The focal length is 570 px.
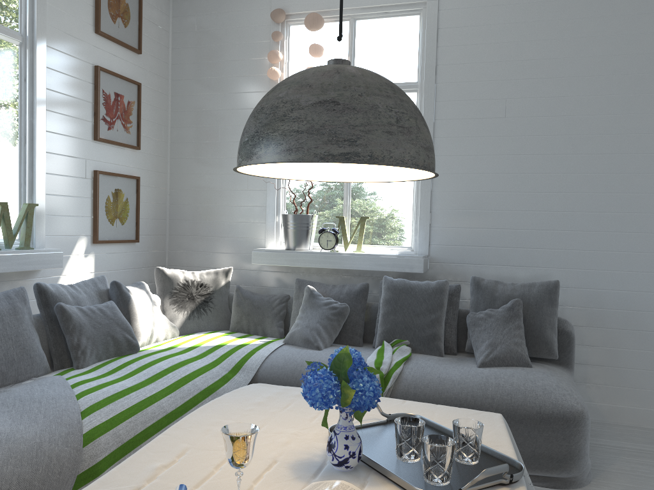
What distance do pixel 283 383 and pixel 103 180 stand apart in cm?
225

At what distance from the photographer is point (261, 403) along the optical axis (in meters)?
2.27

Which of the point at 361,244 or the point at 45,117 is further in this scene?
the point at 361,244

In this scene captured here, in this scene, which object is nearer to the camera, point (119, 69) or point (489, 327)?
point (489, 327)

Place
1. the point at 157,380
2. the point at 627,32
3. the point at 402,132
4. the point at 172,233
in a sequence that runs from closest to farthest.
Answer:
the point at 402,132
the point at 157,380
the point at 627,32
the point at 172,233

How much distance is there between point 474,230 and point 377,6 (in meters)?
2.07

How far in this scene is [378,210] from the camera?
16.2 feet

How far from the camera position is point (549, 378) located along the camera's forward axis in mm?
3551

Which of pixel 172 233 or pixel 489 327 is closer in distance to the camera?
pixel 489 327

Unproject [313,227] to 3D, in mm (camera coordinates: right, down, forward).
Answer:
(-118, -240, 4876)

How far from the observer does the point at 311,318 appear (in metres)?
4.28

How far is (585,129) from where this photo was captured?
14.3 feet

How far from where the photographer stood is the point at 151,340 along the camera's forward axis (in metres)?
4.13

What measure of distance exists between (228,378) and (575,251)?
2801 millimetres

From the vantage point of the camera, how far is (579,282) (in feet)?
14.5

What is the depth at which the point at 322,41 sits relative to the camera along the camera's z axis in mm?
5019

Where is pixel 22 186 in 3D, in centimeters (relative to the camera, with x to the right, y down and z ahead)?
(-209, -47, 388)

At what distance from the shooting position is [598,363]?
4386 millimetres

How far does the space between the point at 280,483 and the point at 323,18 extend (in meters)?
4.35

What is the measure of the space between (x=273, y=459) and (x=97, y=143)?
3550mm

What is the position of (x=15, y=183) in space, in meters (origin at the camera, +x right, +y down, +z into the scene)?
(-2.11, -0.49, 3.84)

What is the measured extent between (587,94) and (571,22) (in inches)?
22.4

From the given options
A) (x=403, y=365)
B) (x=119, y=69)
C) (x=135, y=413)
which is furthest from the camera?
(x=119, y=69)
